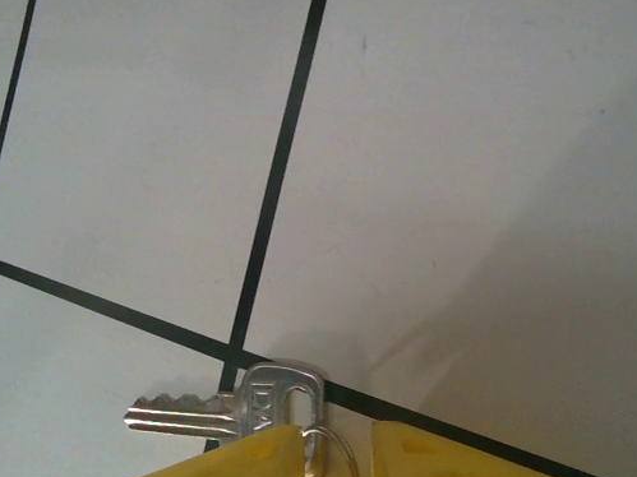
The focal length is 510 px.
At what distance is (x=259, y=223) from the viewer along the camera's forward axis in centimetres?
11.1

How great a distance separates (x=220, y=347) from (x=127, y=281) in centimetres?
3.3

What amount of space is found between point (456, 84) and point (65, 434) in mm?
126

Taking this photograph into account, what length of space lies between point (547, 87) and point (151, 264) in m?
0.094

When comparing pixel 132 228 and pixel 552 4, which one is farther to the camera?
pixel 132 228

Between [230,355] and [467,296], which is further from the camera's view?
[230,355]

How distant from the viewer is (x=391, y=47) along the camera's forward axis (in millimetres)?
103

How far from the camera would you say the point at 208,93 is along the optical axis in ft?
0.401

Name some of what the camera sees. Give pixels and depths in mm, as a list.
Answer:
- keys (280,398): 102 mm

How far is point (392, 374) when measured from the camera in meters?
0.094

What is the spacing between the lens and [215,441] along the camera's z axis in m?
0.109

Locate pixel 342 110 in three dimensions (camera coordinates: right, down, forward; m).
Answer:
(0.005, -0.026, 0.106)

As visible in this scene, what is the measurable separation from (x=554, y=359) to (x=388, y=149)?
4.9 centimetres

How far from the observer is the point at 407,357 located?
9.3 centimetres

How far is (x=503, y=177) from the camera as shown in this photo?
0.090 meters

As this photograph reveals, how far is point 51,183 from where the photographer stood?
0.143 meters

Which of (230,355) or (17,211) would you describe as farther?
(17,211)

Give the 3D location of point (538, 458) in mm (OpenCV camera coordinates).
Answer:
(37, 37, 81)
